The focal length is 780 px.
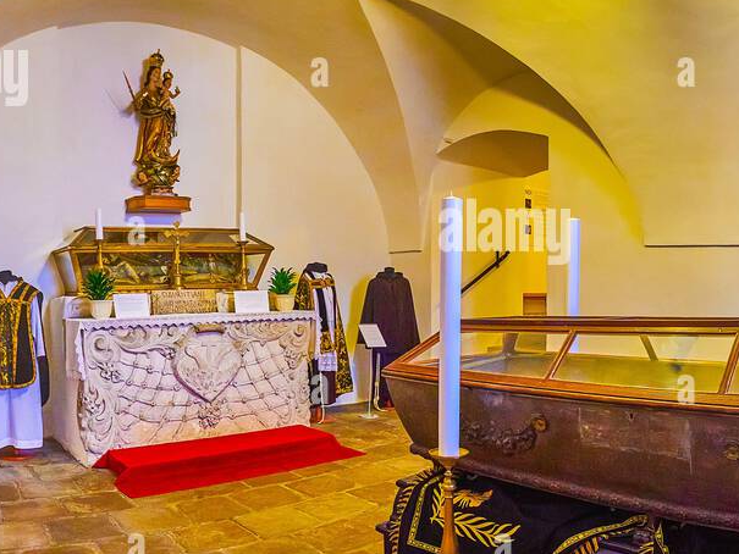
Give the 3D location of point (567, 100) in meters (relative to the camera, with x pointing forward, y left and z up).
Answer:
(6.02, -1.58, 1.40)

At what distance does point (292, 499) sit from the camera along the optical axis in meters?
4.64

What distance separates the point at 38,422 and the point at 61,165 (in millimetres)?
2121

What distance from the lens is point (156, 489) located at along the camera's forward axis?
4988 mm

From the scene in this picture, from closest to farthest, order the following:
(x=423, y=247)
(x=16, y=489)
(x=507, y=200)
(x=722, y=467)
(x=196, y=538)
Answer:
1. (x=722, y=467)
2. (x=196, y=538)
3. (x=16, y=489)
4. (x=423, y=247)
5. (x=507, y=200)

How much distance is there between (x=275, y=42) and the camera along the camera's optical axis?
289 inches

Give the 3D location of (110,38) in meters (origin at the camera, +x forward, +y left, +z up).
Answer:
(7.09, 2.11, 2.01)

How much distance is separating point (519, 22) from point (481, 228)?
4.32 meters

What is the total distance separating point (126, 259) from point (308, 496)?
121 inches

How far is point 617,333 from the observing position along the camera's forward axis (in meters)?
2.57

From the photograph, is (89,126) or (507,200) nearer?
(89,126)

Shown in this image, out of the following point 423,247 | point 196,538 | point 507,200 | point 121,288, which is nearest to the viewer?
point 196,538

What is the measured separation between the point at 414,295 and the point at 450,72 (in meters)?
2.36

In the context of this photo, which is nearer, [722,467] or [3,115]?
[722,467]

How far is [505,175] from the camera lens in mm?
8739

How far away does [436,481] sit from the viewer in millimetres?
3092

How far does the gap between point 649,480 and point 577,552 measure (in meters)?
0.36

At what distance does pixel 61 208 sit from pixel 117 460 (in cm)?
250

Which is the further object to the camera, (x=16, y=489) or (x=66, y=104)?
(x=66, y=104)

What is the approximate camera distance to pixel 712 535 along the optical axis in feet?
7.37

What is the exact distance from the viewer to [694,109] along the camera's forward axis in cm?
524

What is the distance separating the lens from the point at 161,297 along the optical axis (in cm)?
638

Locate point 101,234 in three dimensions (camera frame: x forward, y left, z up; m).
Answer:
(6.77, 2.09, 0.34)
